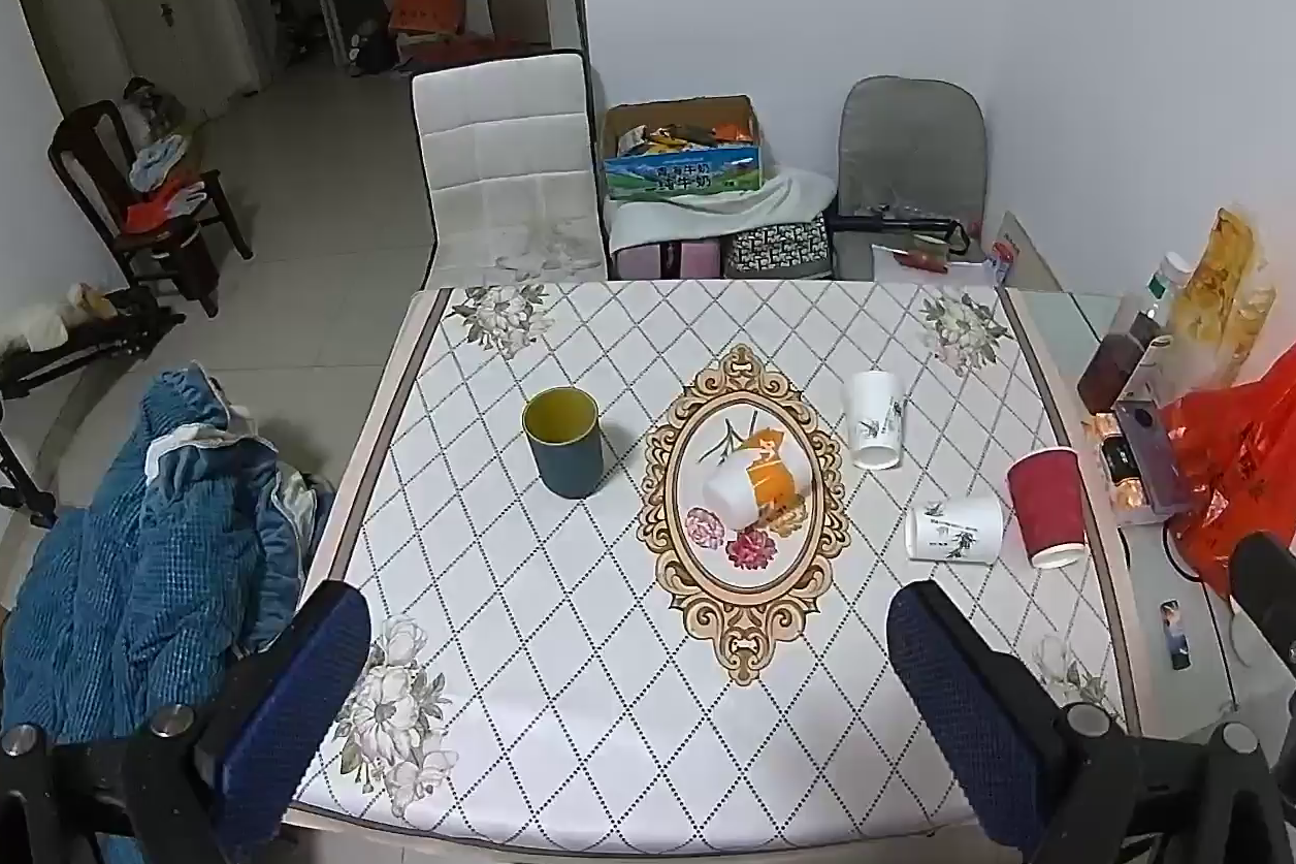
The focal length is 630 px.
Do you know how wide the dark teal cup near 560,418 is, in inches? Approximately 2.5 inches.
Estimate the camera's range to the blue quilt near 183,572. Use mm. 815 millimeters from the camera.
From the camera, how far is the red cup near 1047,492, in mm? Around 531 millimeters.
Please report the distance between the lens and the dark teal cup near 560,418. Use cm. 61.4 centimeters or so.
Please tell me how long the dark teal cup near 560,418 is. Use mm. close to 114 millimeters
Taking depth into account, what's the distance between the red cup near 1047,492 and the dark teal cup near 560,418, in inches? The distance is about 19.8 inches.
